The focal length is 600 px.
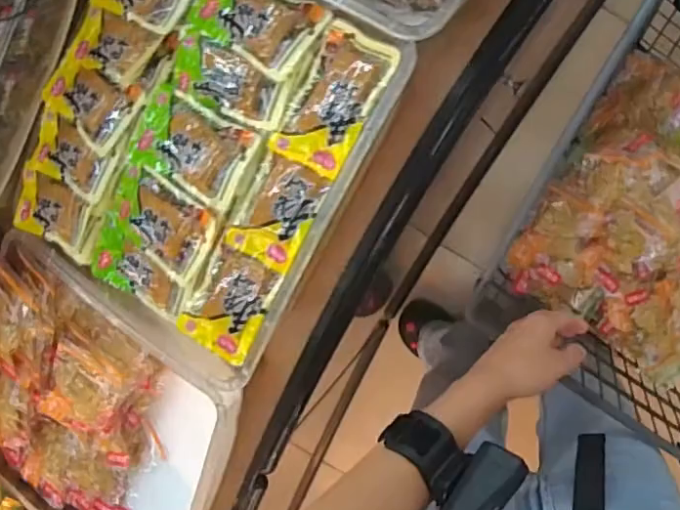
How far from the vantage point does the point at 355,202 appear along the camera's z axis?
55.2 cm

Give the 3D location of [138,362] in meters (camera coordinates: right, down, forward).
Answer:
(-0.203, 0.097, 0.563)

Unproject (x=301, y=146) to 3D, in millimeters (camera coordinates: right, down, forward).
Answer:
(-31, -79, 438)

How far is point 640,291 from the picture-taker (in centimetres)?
64.4

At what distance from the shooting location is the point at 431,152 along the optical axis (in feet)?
1.740

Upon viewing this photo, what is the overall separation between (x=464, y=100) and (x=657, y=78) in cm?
30.7

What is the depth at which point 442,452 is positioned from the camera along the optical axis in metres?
0.371

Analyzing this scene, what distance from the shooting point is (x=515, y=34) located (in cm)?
51.0

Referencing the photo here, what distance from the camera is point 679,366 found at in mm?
650

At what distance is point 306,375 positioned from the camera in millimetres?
603

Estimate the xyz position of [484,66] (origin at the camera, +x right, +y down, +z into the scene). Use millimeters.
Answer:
(121, -171, 512)

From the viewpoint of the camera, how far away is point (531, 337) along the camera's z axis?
437 mm

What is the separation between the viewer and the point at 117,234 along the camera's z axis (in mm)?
497
